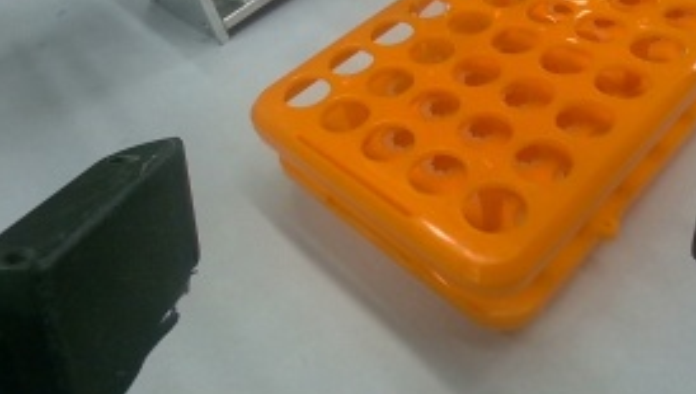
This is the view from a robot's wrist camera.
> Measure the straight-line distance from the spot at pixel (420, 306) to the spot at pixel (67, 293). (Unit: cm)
14.2
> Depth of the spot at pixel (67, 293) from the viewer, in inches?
2.7
